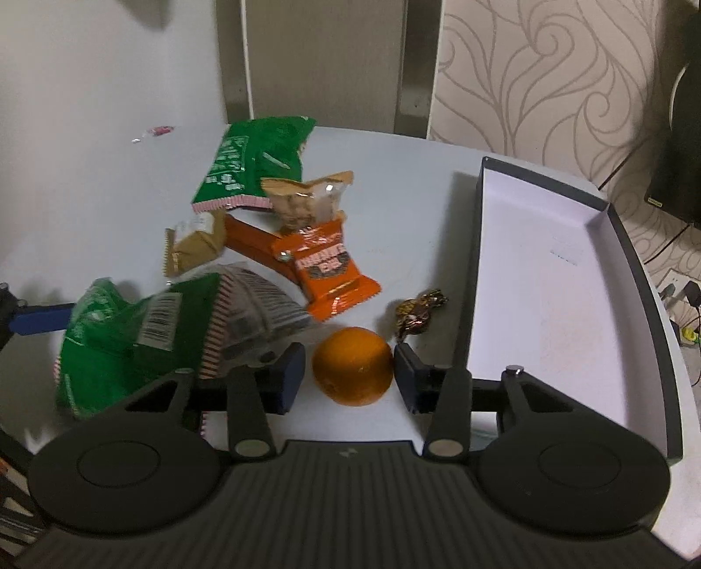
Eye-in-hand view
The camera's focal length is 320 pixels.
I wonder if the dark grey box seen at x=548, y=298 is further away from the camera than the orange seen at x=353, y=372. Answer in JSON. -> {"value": true}
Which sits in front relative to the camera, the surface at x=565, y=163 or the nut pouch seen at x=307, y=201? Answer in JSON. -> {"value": "nut pouch seen at x=307, y=201"}
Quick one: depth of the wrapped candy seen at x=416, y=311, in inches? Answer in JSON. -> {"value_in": 8.3}
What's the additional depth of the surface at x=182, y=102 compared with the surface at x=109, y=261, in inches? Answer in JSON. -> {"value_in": 13.3}
